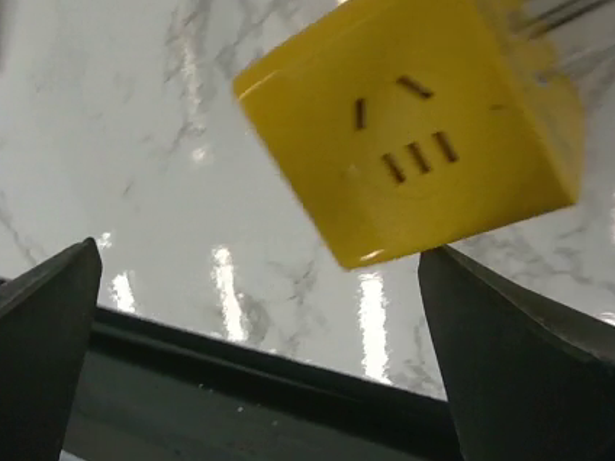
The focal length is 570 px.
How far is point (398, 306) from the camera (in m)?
0.218
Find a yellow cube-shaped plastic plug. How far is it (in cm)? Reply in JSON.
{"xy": [421, 123], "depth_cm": 11.7}
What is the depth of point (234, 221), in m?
0.238
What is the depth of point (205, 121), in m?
0.221
